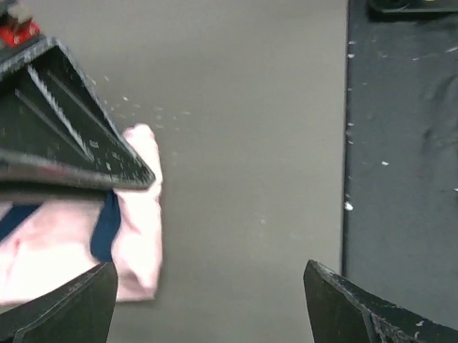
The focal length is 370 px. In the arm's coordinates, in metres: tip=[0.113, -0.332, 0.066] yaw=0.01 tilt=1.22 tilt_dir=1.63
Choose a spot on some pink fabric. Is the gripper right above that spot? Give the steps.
Pink fabric: pixel (45, 253)
Going straight down, the gripper lands at: (222, 293)
Gap right in the image ≈ -0.100 m
Gap up in the image ≈ 0.023 m
Image right, in the arm's axes = (cos(yaw), sin(yaw)) = (cos(0.01), sin(0.01)) = (1.000, 0.010)
Image up, in the arm's axes = (-sin(yaw), cos(yaw)) = (-0.010, 1.000)
Move = gap right * image right + gap up * image up = -0.100 * (1.000, 0.010) + 0.023 * (-0.010, 1.000) = (-0.100, 0.022) m
Target = tip + move = (0.113, -0.332) + (-0.100, 0.022) = (0.013, -0.310) m
Length of the move = sqrt((-0.100)^2 + 0.022^2) = 0.102 m
Lined up (within 0.02 m)? 0.102 >= 0.02, so no
